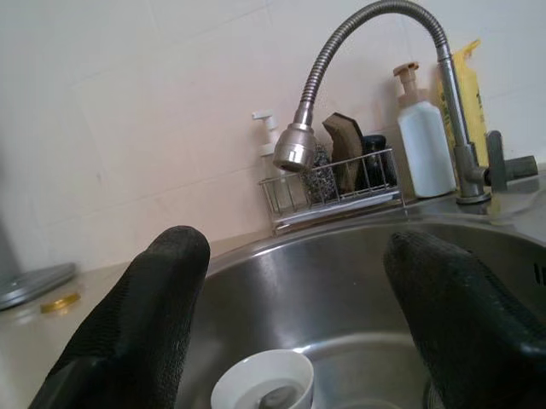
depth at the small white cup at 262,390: 42.1cm
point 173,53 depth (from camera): 58.6cm
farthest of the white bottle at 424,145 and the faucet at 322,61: the white bottle
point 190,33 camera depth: 57.4cm
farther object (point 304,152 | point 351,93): point 351,93
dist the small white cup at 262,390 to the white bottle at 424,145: 38.0cm
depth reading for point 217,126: 59.5cm
